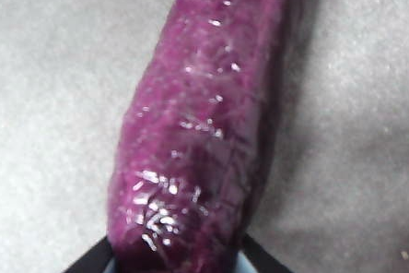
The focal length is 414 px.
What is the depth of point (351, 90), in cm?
13.7
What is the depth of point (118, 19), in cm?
14.8
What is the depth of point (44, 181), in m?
0.14
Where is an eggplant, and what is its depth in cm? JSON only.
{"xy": [199, 129], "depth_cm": 10.2}
